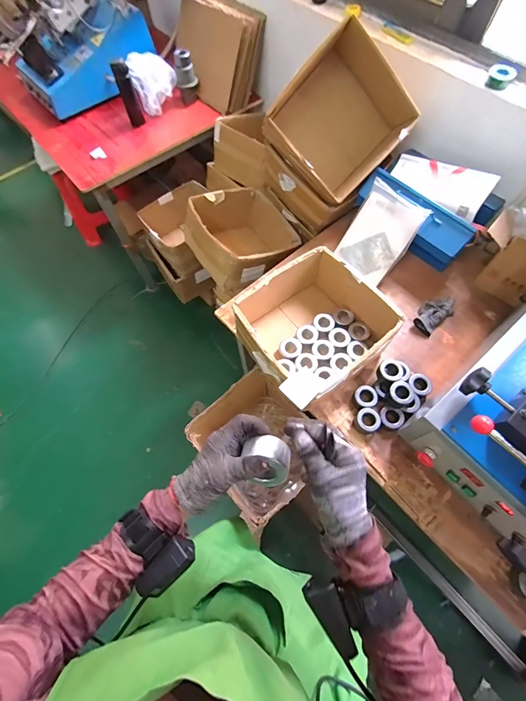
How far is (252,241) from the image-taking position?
145.7 centimetres

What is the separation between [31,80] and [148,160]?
26.39 inches

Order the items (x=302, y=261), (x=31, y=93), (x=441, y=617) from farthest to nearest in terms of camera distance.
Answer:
(x=31, y=93), (x=441, y=617), (x=302, y=261)

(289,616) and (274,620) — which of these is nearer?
(274,620)

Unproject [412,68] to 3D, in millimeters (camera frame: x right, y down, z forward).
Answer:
(416, -785, 888)

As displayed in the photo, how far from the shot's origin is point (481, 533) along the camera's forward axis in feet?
2.416

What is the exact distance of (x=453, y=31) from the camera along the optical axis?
34.78 inches

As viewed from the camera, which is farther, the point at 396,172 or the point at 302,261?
the point at 396,172

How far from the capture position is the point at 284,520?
1318 mm

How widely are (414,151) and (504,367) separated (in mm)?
754

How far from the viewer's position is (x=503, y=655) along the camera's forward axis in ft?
3.597

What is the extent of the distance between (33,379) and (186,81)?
1.593 m

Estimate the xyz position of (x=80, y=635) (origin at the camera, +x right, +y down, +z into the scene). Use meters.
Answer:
(-0.200, 0.313, 0.351)

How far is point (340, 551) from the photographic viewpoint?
324 millimetres

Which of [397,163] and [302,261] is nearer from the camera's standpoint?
[302,261]

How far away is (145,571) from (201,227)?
979 millimetres

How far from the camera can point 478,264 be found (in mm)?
1034

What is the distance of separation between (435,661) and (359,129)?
4.018 ft

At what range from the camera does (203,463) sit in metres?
0.391

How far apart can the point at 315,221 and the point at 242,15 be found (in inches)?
32.59

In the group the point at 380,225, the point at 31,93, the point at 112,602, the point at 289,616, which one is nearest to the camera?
the point at 112,602

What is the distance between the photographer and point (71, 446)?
149.1 centimetres

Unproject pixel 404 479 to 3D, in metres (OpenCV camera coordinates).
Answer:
(0.354, 0.323, 0.799)
